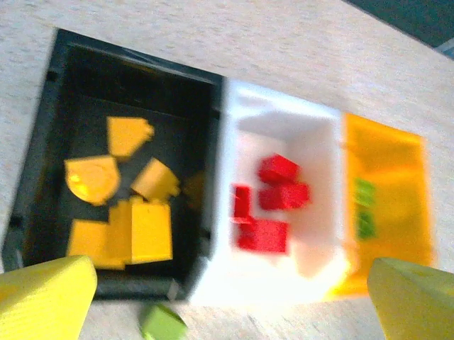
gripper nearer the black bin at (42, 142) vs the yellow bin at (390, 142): black bin
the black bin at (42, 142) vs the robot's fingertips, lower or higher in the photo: higher
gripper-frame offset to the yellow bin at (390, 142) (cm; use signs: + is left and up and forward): -17, -4, 22
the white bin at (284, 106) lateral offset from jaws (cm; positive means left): -5
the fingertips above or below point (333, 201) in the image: below
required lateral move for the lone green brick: left
